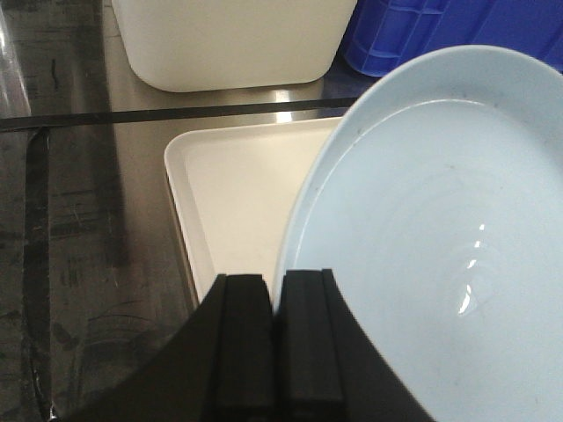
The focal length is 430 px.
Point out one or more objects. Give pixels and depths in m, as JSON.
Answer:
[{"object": "cream tray", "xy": [242, 188], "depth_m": 0.382}, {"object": "light blue plate", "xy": [440, 236], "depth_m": 0.168}]

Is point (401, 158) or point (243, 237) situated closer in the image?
point (401, 158)

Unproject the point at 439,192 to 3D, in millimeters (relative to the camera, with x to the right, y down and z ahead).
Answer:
(65, 0, 170)

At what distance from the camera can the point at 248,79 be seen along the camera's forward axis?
1.488ft

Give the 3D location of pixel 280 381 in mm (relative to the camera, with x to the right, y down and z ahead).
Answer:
(1, 35, 80)

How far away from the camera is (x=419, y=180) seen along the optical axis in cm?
16.6

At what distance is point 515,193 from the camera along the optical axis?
183 mm

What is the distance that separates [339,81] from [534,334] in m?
0.388

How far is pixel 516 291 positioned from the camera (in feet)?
0.579

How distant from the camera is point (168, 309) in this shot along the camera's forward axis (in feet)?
0.997

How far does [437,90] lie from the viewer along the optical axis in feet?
0.545

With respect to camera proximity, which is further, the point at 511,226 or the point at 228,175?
the point at 228,175

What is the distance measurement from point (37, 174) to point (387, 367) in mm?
357

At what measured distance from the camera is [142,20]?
375 mm

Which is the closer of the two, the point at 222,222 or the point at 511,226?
the point at 511,226

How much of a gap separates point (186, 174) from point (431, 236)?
0.256 meters

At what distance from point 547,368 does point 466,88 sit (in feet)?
0.380

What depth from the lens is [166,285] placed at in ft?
1.035
